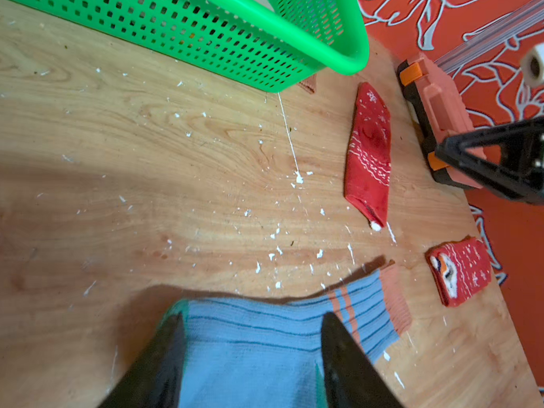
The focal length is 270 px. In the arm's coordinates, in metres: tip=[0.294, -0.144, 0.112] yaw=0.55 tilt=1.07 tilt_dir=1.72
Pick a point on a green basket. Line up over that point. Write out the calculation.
Green basket: pixel (161, 4)
Spot straight below the gripper: (160, 324)
Gap right in the image: about -0.046 m
Gap up in the image: about 0.174 m
Image right, in the arm's axes = (cos(yaw), sin(yaw)) = (cos(0.55), sin(0.55)) = (0.853, 0.523)
Image up, in the arm's axes = (-sin(yaw), cos(yaw)) = (-0.523, 0.853)
Move = gap right * image right + gap up * image up = -0.046 * (0.853, 0.523) + 0.174 * (-0.523, 0.853) = (-0.130, 0.124) m
New position = tip + move = (0.294, -0.144) + (-0.130, 0.124) = (0.164, -0.020) m
Length of the move = sqrt((-0.130)^2 + 0.124^2) = 0.180 m
Lined up already (within 0.02 m)? 0.180 >= 0.02, so no
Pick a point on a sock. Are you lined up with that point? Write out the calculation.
Sock: pixel (367, 172)
Spot straight below the gripper: (160, 324)
Gap right in the image: about 0.253 m
Gap up in the image: about 0.168 m
Image right, in the arm's axes = (cos(yaw), sin(yaw)) = (cos(0.55), sin(0.55)) = (0.853, 0.523)
Image up, in the arm's axes = (-sin(yaw), cos(yaw)) = (-0.523, 0.853)
Move = gap right * image right + gap up * image up = 0.253 * (0.853, 0.523) + 0.168 * (-0.523, 0.853) = (0.128, 0.276) m
New position = tip + move = (0.294, -0.144) + (0.128, 0.276) = (0.422, 0.132) m
Length of the move = sqrt(0.128^2 + 0.276^2) = 0.304 m
Lined up (within 0.02 m)? 0.304 >= 0.02, so no
